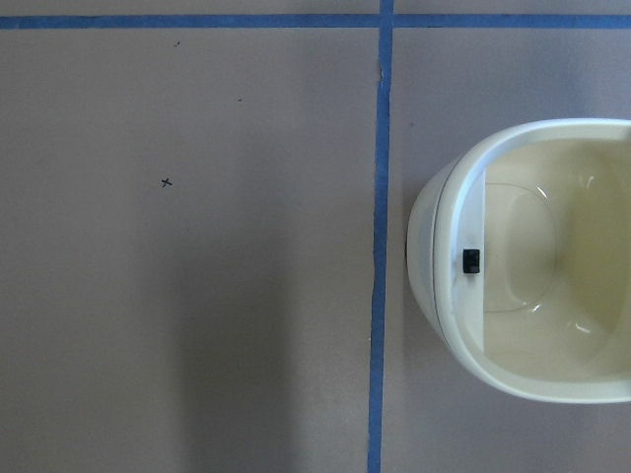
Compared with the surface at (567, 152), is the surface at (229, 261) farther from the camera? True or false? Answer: true
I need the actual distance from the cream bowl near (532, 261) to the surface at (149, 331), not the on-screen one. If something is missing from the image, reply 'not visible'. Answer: Somewhere around 302mm.
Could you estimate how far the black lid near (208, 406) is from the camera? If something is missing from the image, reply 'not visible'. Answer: not visible
